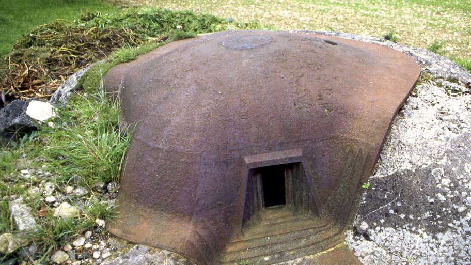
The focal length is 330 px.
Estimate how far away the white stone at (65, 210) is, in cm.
183.1
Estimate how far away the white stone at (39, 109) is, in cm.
249.6
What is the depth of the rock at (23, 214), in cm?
177.9
